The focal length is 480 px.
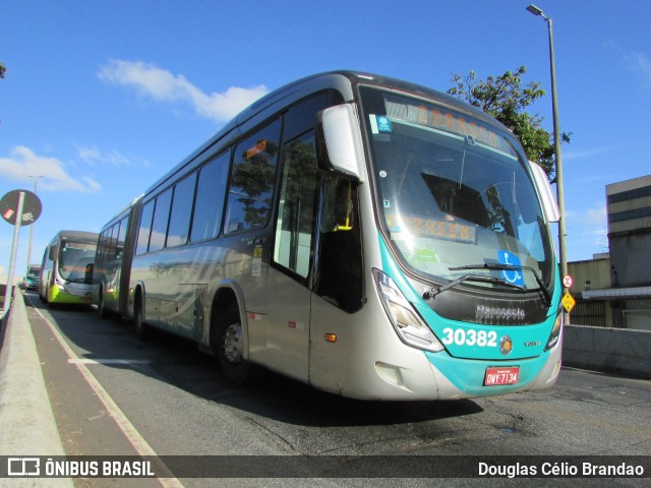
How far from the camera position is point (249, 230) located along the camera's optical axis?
211 inches

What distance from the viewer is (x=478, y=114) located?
4977 mm

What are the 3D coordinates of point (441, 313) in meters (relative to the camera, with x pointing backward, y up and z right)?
(-3.70, -0.54, 0.90)

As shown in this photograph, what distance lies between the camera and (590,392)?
6543 mm

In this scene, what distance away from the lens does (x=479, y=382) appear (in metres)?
3.81

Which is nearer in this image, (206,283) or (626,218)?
(206,283)

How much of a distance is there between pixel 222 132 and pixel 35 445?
16.1 feet

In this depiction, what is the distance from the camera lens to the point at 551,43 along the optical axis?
16.7 m

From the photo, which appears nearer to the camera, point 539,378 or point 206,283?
point 539,378

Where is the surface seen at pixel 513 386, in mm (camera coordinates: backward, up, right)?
(-4043, -1203, 1580)

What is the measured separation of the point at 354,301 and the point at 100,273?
15.2 meters

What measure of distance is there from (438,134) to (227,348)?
3.45m

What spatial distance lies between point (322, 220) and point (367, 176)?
534 mm

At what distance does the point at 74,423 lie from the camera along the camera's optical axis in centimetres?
427

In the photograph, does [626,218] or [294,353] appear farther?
[626,218]

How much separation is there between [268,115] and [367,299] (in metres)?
2.84

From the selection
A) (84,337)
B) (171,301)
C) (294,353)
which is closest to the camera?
(294,353)

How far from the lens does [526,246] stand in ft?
14.9

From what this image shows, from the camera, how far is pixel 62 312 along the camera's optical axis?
17.6 m

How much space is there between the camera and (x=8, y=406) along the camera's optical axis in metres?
3.48

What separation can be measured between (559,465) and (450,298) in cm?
146

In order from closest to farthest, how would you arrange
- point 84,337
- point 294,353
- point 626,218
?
point 294,353, point 84,337, point 626,218

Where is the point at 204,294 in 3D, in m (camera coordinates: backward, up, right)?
(-6.38, -0.67, -1.60)
